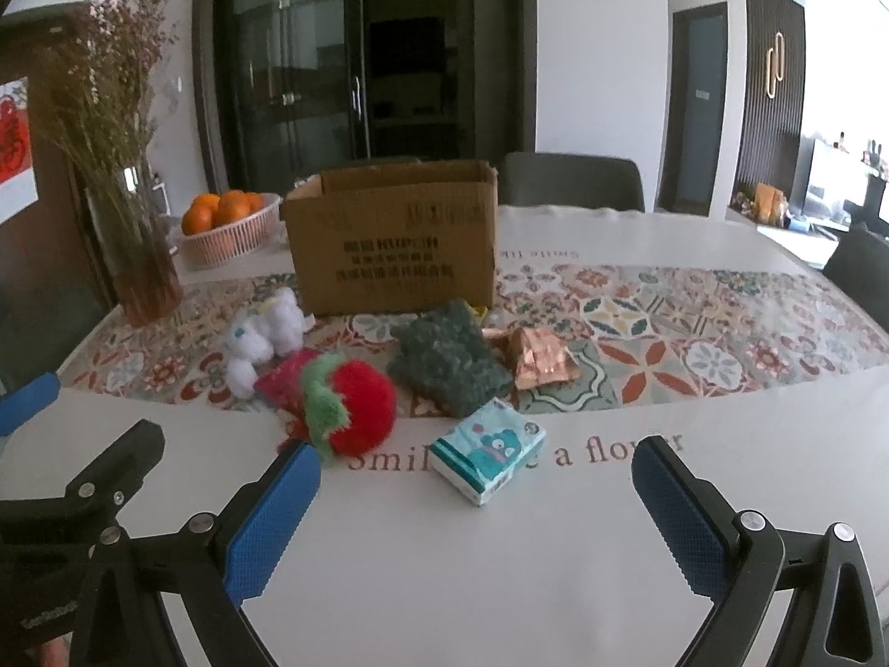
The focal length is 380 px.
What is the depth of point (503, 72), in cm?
145.7
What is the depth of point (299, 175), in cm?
159.4
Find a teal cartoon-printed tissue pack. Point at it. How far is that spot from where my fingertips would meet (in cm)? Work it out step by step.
Where the fingertips would meet: pixel (477, 435), depth ≈ 12.9 cm
Teal cartoon-printed tissue pack: pixel (494, 441), depth ≈ 26.0 cm
Ahead = object depth - fingertip depth = 26.0 - 12.9 = 13.1 cm
Right of the fingertips ≈ 1.3 cm
Down from the fingertips ≈ 4.2 cm
Total distance = √(ahead² + right² + down²) = √(13.1² + 1.3² + 4.2²) = 13.8 cm
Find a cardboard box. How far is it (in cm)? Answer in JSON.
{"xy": [395, 238], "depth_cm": 39.2}
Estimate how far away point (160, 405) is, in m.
0.309
